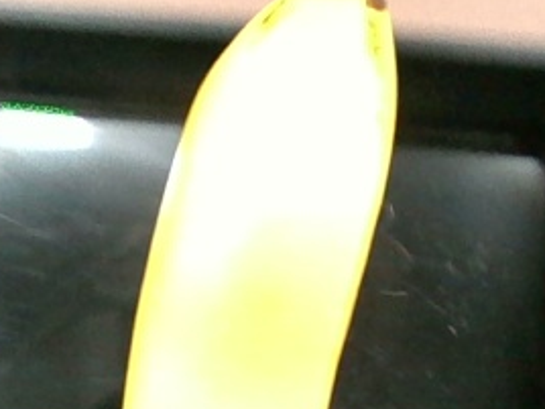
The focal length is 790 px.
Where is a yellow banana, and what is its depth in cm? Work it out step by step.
Location: (255, 351)
Endpoints: (136, 307), (342, 347)
Size in the image = √((342 - 136)² + (347 - 307)²) = 210 px
Physical size ≈ 3.4 cm
Distance = focal length × physical size / size in the image = 790 × 3.4 / 210 = 12.8 cm
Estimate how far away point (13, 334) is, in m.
0.274
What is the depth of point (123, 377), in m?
0.270
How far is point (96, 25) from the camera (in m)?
0.173
